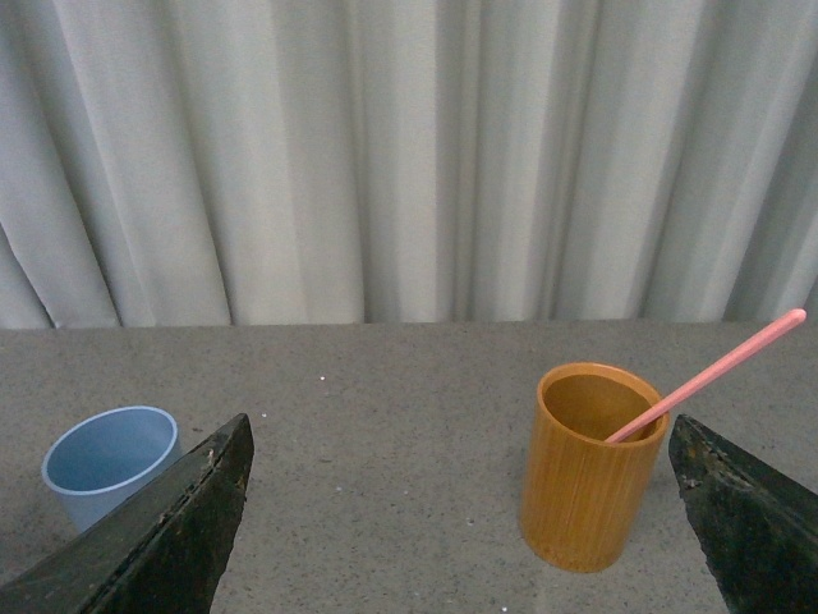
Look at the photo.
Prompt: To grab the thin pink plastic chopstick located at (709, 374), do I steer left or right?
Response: right

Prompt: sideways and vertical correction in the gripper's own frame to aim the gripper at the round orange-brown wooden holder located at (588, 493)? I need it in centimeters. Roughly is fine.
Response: right 11 centimeters, then down 19 centimeters

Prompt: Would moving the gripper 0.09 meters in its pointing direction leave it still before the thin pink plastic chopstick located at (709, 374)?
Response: yes

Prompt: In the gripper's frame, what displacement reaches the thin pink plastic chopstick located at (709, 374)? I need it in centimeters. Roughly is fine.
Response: right 17 centimeters, then down 11 centimeters, then forward 17 centimeters

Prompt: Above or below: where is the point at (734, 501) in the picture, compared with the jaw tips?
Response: below

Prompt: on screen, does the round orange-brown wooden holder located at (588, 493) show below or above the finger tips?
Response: below

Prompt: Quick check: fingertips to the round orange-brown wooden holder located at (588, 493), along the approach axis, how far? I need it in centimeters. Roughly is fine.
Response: 15 centimeters

